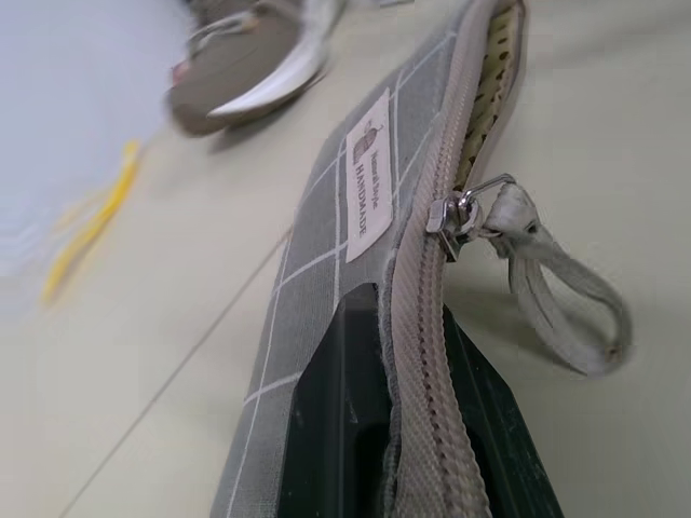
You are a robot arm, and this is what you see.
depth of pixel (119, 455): 17.5 centimeters
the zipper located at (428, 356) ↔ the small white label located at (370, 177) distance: 6.8 centimeters
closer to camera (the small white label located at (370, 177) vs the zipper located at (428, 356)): The zipper
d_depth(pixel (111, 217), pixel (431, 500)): 35.1 centimeters
